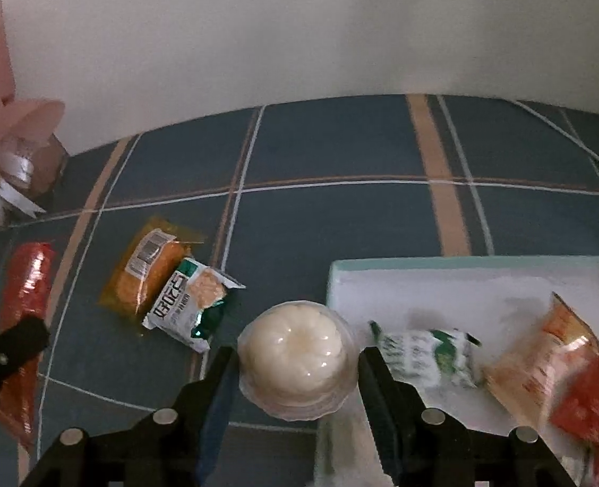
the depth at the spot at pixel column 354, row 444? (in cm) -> 18
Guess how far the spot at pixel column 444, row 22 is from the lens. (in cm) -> 29
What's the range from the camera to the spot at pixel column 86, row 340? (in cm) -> 27
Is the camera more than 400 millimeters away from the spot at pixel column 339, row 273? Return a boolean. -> false
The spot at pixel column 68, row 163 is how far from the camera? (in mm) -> 472
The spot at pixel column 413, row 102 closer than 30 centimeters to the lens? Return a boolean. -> false
